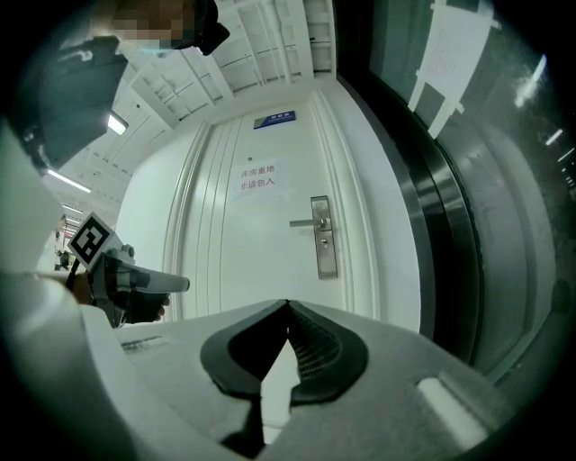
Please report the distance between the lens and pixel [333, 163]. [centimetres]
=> 55.5cm
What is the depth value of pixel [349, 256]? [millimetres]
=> 450mm
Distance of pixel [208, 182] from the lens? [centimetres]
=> 73.6cm
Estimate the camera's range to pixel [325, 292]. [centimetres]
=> 46.5cm
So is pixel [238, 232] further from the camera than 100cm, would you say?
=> nope
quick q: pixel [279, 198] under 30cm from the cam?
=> nope
